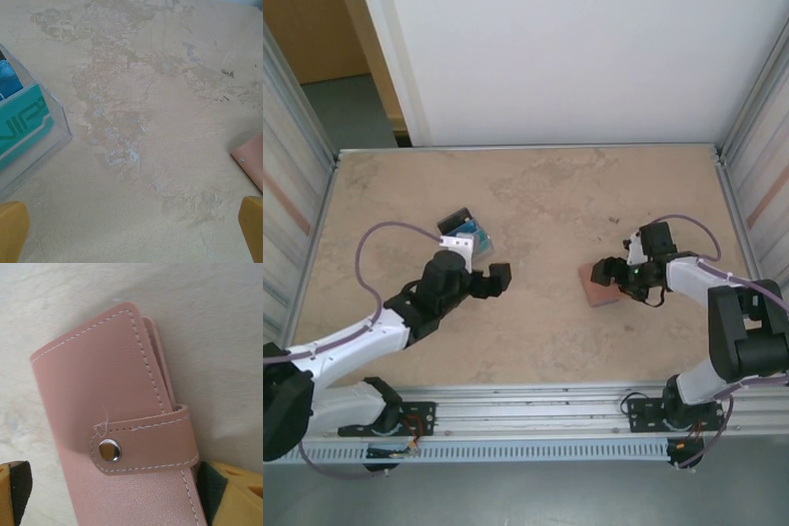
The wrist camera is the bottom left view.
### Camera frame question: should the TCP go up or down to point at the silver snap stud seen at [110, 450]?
up

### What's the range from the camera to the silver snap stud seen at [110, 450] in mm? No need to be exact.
84

